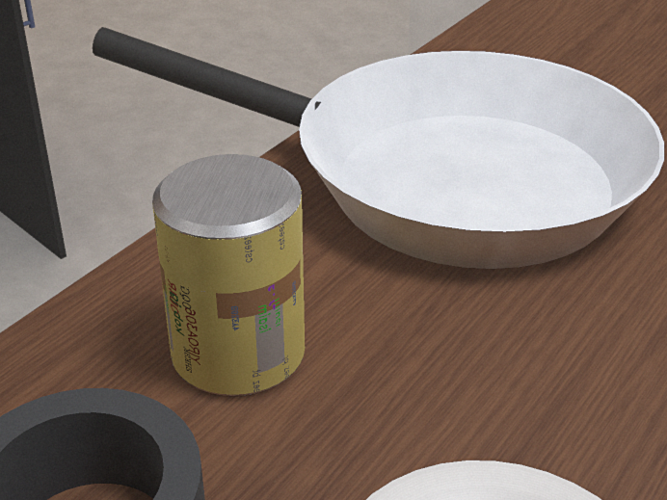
Prompt: need distance the can at (231,272) to the pan at (452,147)
I need it in centimeters. Roughly is fine.
Response: 30

Prompt: does the pan at (452,147) exceed 100 cm in distance from the camera
Answer yes or no.
Response: No.

Prompt: Estimate how far from the lens the can at (231,272) is. I need it in centimeters. Roughly is fine.
Response: 50

Prompt: how far apart point (143,162) and point (215,451)
I need it in centimeters. Roughly is fine.
Response: 198

